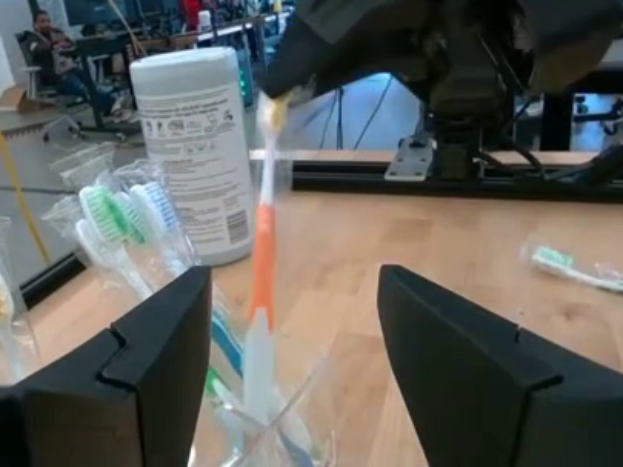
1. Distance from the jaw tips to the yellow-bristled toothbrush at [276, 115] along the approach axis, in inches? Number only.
5.3
